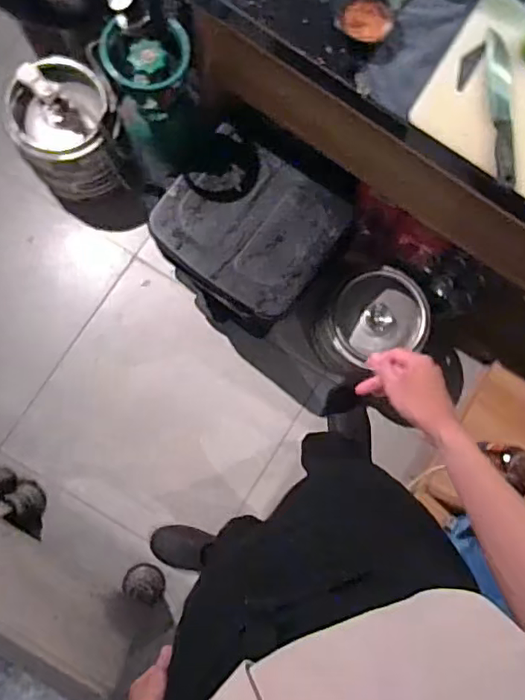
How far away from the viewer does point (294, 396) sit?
144.1cm

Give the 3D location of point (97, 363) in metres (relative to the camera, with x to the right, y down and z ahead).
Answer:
(-0.411, 0.032, 1.446)

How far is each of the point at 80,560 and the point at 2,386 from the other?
532mm

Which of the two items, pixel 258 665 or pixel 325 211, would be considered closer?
pixel 258 665

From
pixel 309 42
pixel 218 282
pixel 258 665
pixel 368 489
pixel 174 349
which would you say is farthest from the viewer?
pixel 174 349

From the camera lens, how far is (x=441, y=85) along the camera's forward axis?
73.6cm

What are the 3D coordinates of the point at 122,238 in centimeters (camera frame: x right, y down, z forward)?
(-36.7, -29.5, 151.0)

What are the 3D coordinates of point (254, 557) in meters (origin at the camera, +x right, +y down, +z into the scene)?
(-0.016, 0.465, 1.284)

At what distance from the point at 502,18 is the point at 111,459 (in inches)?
47.86

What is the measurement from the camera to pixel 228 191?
106.5 cm

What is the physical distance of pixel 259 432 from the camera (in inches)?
56.43

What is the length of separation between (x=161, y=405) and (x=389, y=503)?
1.990 feet

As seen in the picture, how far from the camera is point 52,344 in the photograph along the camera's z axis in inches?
61.92

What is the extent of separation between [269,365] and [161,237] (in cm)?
50.6

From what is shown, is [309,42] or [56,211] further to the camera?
[56,211]

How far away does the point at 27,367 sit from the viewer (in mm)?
1580

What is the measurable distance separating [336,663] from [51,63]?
1.22 meters

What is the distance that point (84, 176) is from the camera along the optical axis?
1.24 m

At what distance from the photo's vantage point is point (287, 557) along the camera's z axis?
1.28 meters

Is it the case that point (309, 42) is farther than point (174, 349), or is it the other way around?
point (174, 349)

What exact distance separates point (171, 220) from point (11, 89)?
477mm

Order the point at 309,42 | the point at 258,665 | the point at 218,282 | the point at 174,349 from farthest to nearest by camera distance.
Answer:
1. the point at 174,349
2. the point at 218,282
3. the point at 309,42
4. the point at 258,665

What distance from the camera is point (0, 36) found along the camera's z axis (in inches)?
51.11
